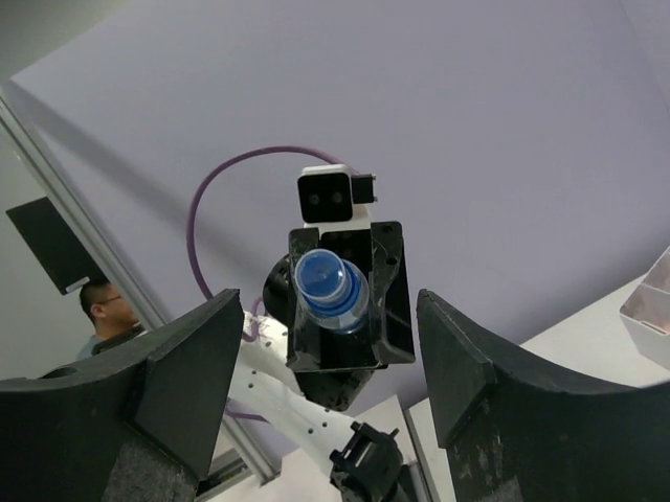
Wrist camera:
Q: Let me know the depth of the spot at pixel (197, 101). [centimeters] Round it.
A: 69 centimeters
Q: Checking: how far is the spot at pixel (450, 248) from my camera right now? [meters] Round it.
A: 0.78 meters
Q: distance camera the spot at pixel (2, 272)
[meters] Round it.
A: 1.81 meters
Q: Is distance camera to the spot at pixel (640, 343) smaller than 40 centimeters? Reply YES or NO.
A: NO
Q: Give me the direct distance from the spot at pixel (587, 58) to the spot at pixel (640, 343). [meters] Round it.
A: 0.50 meters
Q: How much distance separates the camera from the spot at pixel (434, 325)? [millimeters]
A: 119 millimeters
